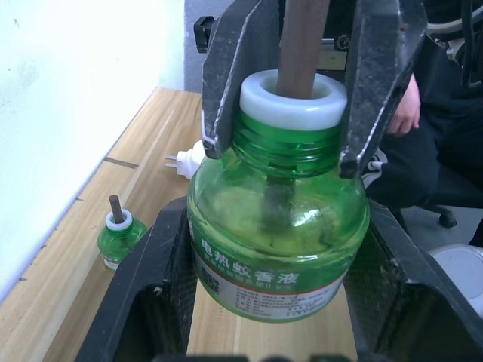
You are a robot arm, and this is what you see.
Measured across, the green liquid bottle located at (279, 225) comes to 40 mm.
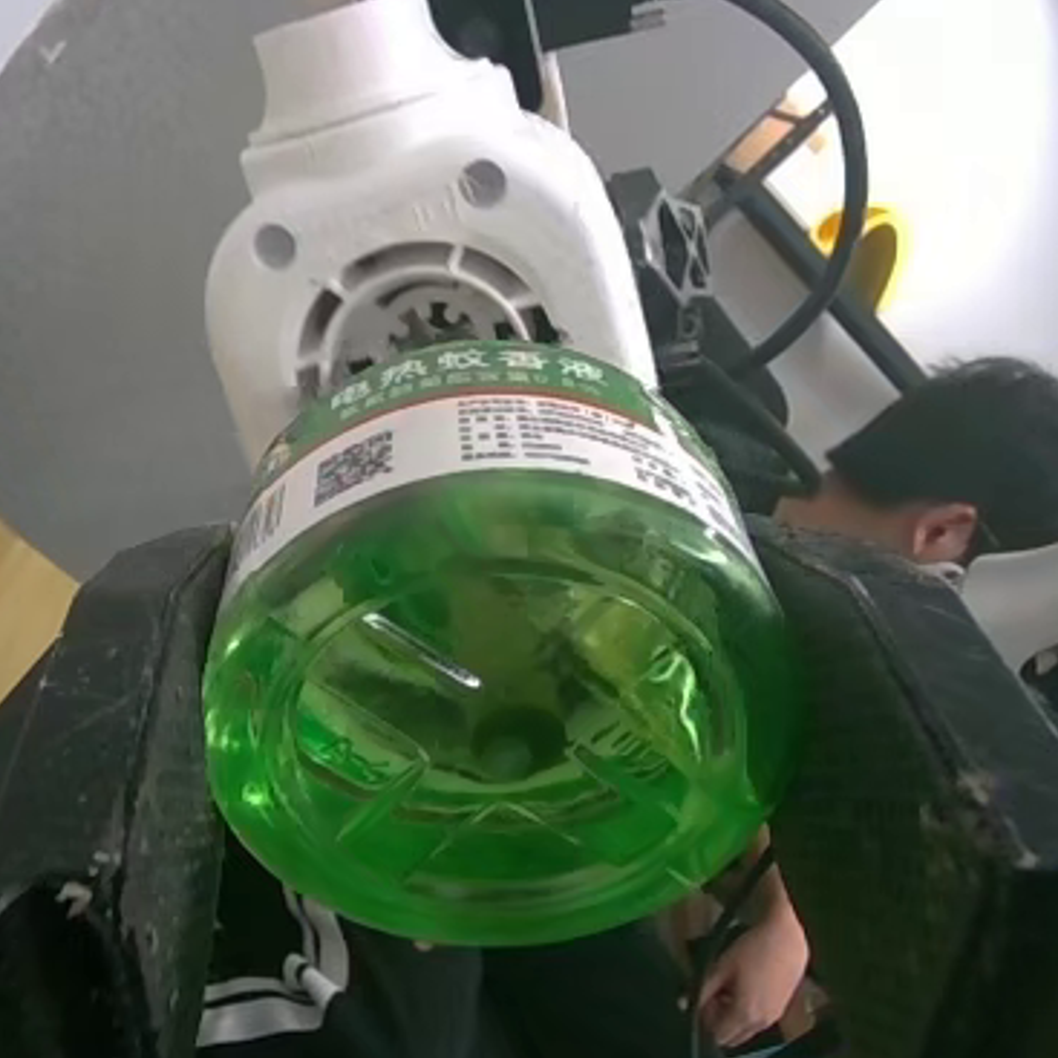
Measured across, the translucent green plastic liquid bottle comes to 40 mm.
